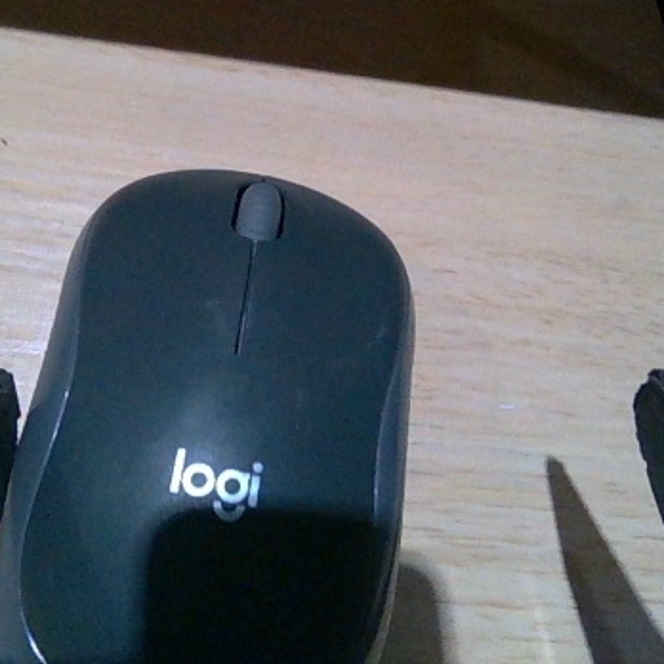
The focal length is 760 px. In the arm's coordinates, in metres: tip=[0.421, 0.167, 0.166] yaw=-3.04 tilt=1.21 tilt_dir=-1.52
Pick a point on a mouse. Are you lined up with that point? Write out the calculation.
Mouse: pixel (220, 451)
Going straight down, the gripper lands at: (317, 400)
Error right in the image ~ -0.012 m
Error up in the image ~ -0.009 m
Image right, in the arm's axes = (cos(yaw), sin(yaw)) = (cos(-3.04), sin(-3.04)) = (-0.995, -0.101)
Image up, in the arm's axes = (-sin(yaw), cos(yaw)) = (0.101, -0.995)
Move = error right * image right + error up * image up = -0.012 * (-0.995, -0.101) + (-0.009) * (0.101, -0.995) = (0.011, 0.010) m
Goal = tip + move = (0.421, 0.167) + (0.011, 0.010) = (0.432, 0.177) m
Length of the move = sqrt(0.011**2 + 0.010**2) = 0.015 m
Lined up (within 0.02 m)? 0.015 < 0.02, so yes
